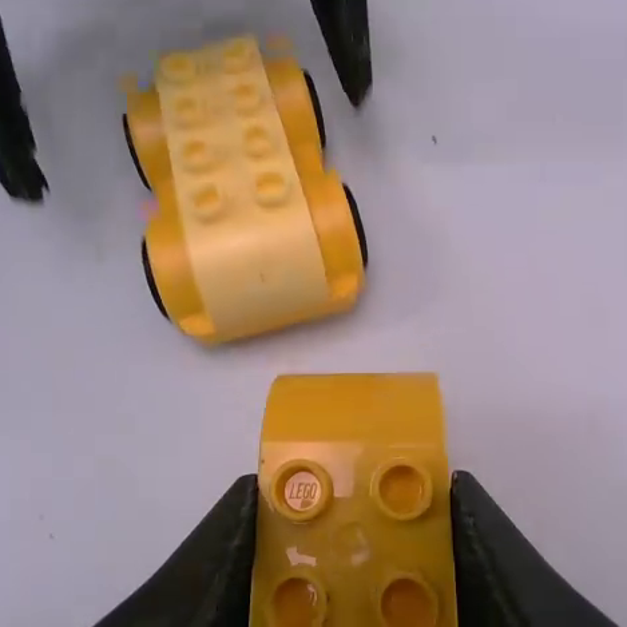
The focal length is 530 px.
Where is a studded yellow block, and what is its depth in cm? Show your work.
Pixel: (353, 516)
Endpoints: (260, 500), (448, 500)
Size in pixels = 448 − 260 = 188 px
Physical size ≈ 3.0 cm
Depth = focal length × physical size ÷ size in pixels = 530 × 3.0 ÷ 188 = 8.5 cm
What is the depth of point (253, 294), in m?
0.14
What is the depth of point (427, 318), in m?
0.16
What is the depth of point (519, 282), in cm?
16.7
